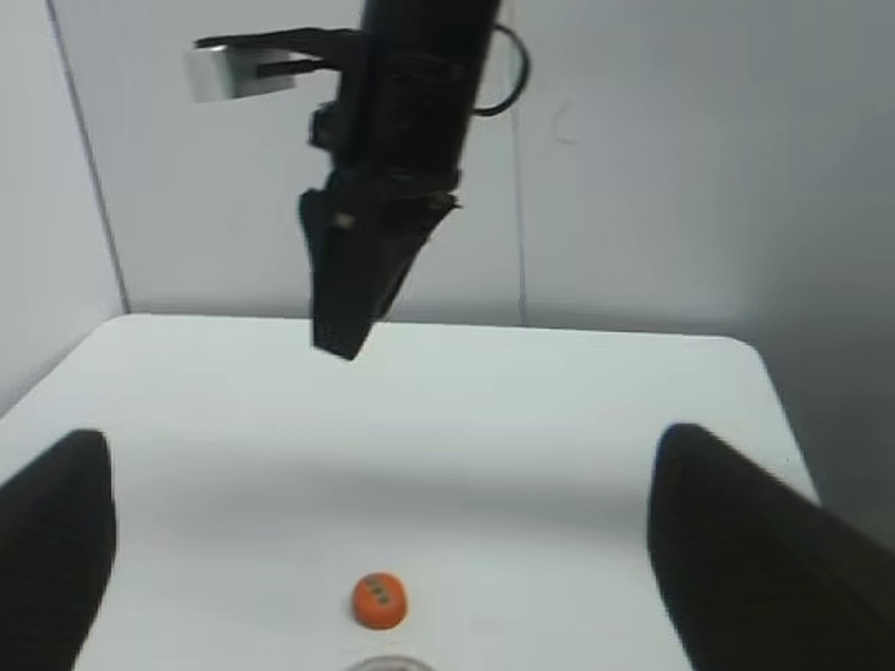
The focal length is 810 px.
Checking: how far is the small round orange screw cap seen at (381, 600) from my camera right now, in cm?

Looks like 46.4 centimeters.

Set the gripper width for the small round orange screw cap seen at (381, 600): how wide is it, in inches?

1.2 inches or so.

